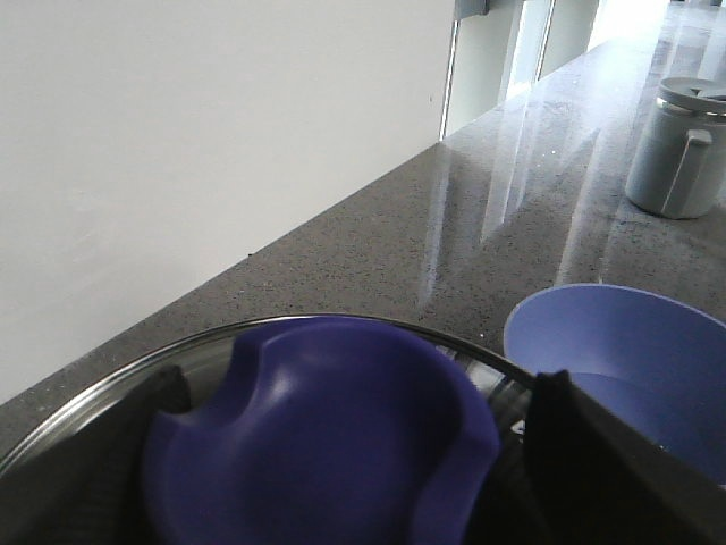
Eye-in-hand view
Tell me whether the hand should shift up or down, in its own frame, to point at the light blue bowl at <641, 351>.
down
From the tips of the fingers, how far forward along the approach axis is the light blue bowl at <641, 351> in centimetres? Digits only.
21.8
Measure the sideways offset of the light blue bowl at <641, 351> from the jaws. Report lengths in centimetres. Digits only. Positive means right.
18.2
